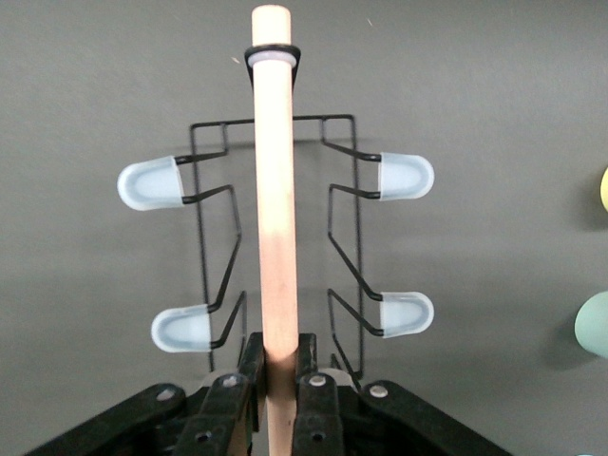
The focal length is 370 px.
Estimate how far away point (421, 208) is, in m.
0.379
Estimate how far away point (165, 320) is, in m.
0.157
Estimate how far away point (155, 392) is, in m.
0.111
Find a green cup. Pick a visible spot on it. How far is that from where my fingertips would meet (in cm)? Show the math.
Where the fingertips would meet: pixel (283, 371), depth ≈ 16.4 cm
Green cup: pixel (592, 318), depth ≈ 39.8 cm
Forward = object depth − fingertip depth = 39.8 − 16.4 = 23.4 cm
Right of the fingertips ≈ 32.2 cm
Down from the fingertips ≈ 3.2 cm
Total distance = √(forward² + right² + down²) = √(23.4² + 32.2² + 3.2²) = 39.9 cm
